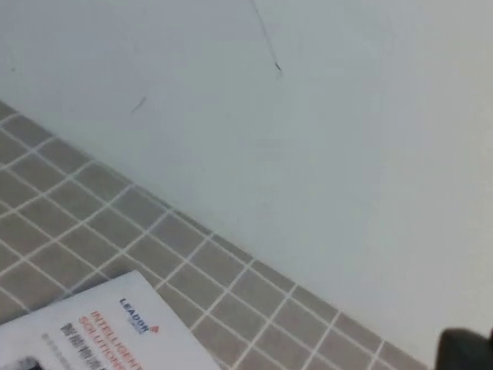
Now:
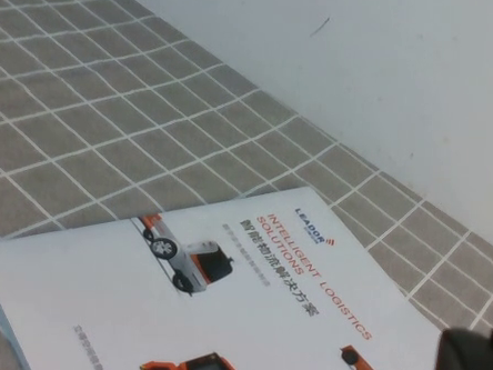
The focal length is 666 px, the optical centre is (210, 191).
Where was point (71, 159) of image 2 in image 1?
out of view
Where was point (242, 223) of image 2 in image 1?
[63, 329]
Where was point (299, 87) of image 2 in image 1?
[130, 157]
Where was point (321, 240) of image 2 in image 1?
[145, 329]
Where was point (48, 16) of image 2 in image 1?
out of view
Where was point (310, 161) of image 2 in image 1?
[142, 236]
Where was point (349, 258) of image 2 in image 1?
[173, 342]
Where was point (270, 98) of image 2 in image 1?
[104, 169]
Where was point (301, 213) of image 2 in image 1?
[126, 303]
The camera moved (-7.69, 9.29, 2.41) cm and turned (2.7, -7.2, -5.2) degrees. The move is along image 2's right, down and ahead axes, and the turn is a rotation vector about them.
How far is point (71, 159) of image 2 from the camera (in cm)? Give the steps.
In image 1: out of view, so can't triangulate
Depth ≈ 46.0 cm
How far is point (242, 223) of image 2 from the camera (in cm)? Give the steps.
In image 1: (63, 329)
Lens distortion: small
With the camera's turn undone = (63, 329) rotated by (-2.7, 7.2, 5.2) degrees = (135, 349)
Disparity in y = 349 - 223 = 126 px
Pixels from centre = 349 - 191 = 158 px
Depth = (focal length · move down - pixels from centre · move ahead) / disparity = (666 · 9.29 - 158 · 2.41) / 126 = (6187.14 - 380.78) / 126 = 5806.36 / 126 = 46.1 cm
